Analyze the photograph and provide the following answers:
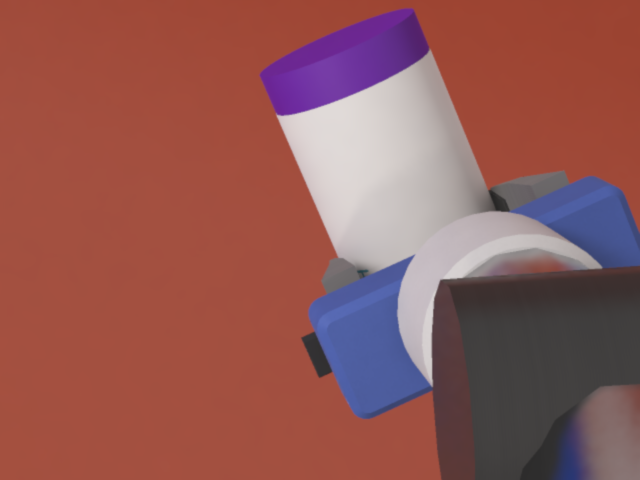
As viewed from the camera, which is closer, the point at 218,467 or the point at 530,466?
the point at 530,466

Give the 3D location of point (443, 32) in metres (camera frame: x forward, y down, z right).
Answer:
(2.108, -0.254, 0.151)

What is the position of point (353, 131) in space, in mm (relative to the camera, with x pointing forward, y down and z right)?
(592, -37, 12)

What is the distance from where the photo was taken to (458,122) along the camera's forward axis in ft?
2.02

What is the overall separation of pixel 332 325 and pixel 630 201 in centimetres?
150.0

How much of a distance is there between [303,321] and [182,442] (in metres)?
0.19

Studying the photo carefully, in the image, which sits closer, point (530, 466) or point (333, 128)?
point (530, 466)

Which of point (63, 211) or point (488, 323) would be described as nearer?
point (488, 323)

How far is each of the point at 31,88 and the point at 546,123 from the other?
0.61 meters

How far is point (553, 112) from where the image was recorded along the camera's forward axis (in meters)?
2.04

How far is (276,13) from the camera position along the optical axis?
6.956 ft

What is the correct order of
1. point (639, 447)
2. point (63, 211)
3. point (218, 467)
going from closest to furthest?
point (639, 447) < point (218, 467) < point (63, 211)

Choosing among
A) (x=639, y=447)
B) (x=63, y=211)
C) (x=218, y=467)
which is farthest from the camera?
(x=63, y=211)

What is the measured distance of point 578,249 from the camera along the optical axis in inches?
18.98

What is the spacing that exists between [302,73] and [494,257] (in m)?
0.14

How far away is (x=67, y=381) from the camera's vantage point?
183.4 cm

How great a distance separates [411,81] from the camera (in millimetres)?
595

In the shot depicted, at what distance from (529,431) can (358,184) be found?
0.754 feet

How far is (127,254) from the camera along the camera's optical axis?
1.92m

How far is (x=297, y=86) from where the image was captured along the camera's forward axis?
59.4 centimetres

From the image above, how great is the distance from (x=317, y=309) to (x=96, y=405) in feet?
4.33

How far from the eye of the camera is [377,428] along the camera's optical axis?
181.0 cm

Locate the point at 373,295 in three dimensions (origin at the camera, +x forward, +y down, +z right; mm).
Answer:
(520, 17, 16)
